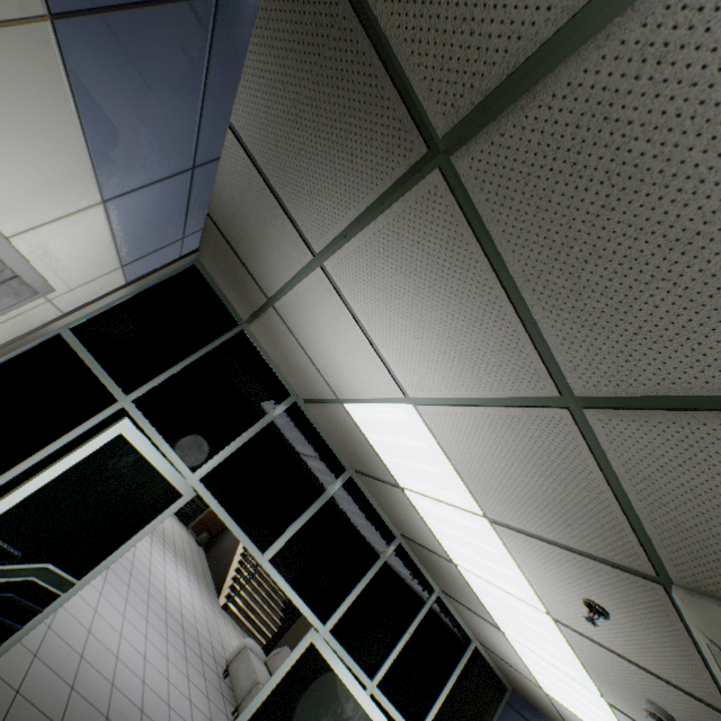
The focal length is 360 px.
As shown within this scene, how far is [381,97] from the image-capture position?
117 cm

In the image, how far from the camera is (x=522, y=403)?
1.56 meters

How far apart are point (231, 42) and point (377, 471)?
319 centimetres

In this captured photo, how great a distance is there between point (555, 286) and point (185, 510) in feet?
56.2

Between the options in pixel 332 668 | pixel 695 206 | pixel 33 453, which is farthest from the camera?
pixel 332 668

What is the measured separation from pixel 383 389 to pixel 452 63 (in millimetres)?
1725

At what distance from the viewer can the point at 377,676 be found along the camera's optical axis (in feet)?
13.2

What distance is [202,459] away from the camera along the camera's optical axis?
3400mm

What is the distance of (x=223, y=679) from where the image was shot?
6.89 metres

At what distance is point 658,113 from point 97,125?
1740 mm

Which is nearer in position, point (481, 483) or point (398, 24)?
point (398, 24)

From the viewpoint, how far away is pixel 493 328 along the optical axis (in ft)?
4.61

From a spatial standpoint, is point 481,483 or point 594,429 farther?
point 481,483

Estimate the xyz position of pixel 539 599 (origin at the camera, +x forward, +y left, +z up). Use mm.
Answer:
(2645, -1310, -1756)

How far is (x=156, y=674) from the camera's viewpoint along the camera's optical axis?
198 inches

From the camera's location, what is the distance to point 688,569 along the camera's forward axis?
1.43 meters

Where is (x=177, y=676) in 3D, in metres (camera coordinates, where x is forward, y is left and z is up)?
(5.49, 2.79, -4.81)

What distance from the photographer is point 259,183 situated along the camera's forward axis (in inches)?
77.5

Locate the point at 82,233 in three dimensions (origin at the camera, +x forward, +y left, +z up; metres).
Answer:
(1.95, 1.50, 0.68)

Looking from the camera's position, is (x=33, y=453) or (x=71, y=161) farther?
(x=33, y=453)

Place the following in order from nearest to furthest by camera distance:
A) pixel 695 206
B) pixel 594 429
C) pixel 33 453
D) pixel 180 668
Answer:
pixel 695 206, pixel 594 429, pixel 33 453, pixel 180 668

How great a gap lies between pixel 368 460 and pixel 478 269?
257cm

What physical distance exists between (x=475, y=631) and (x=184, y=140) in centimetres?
574
